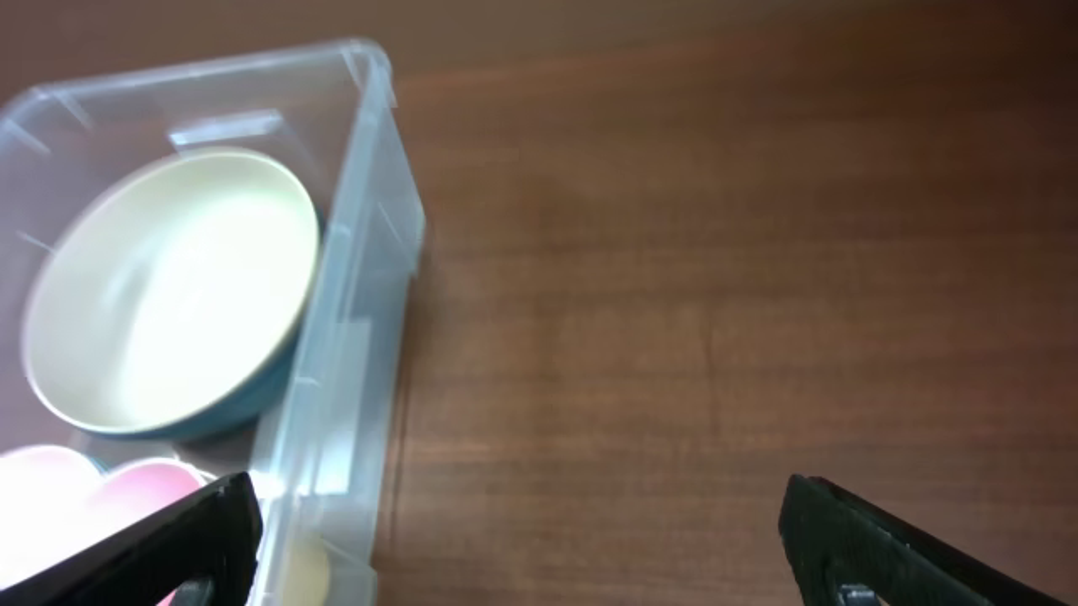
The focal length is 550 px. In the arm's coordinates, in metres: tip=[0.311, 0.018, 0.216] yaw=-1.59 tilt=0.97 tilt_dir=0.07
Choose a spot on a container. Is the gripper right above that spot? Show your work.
Container: at (293, 103)
Where the gripper would land: (590, 585)
Error right in the image ≈ -0.185 m
Error up in the image ≈ 0.289 m
Image right, in the arm's axes = (cos(yaw), sin(yaw)) = (cos(-1.59), sin(-1.59)) = (-0.019, -1.000)
Image up, in the arm's axes = (-sin(yaw), cos(yaw)) = (1.000, -0.019)
Move = error right * image right + error up * image up = -0.185 * (-0.019, -1.000) + 0.289 * (1.000, -0.019) = (0.293, 0.180) m
Goal = tip + move = (0.311, 0.018) + (0.293, 0.180) = (0.604, 0.198) m
Distance to move = sqrt(0.293^2 + 0.180^2) = 0.344 m
Lined up (within 0.02 m)? 0.344 >= 0.02, so no
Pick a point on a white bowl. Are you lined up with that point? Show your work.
White bowl: at (177, 275)
Where the gripper would land: (590, 585)
Error right in the image ≈ -0.289 m
Error up in the image ≈ 0.198 m
Image right, in the arm's axes = (cos(yaw), sin(yaw)) = (cos(-1.59), sin(-1.59)) = (-0.019, -1.000)
Image up, in the arm's axes = (-sin(yaw), cos(yaw)) = (1.000, -0.019)
Move = error right * image right + error up * image up = -0.289 * (-0.019, -1.000) + 0.198 * (1.000, -0.019) = (0.203, 0.285) m
Goal = tip + move = (0.311, 0.018) + (0.203, 0.285) = (0.514, 0.303) m
Distance to move = sqrt(0.203^2 + 0.285^2) = 0.350 m
Lined up (within 0.02 m)? 0.350 >= 0.02, so no
